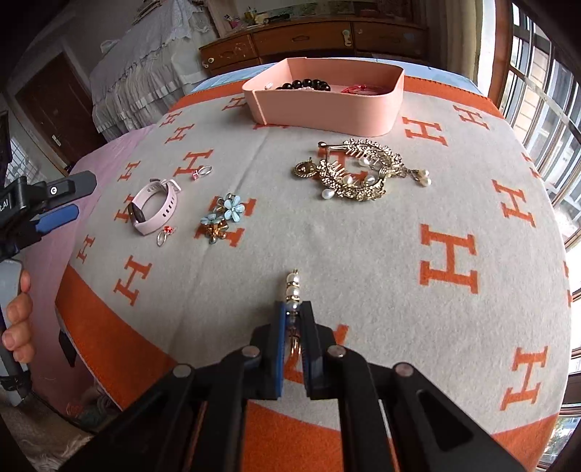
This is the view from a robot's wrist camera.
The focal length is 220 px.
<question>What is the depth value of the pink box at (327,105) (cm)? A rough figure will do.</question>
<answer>roughly 17 cm</answer>
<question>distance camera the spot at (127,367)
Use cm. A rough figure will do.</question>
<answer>roughly 13 cm</answer>
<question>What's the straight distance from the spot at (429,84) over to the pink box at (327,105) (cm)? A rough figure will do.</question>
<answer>roughly 24 cm</answer>
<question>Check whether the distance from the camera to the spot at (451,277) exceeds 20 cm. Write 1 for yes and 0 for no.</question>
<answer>0</answer>
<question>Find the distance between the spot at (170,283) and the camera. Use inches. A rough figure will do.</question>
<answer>roughly 6 in</answer>
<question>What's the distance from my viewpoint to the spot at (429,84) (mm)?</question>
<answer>roughly 228 mm</answer>
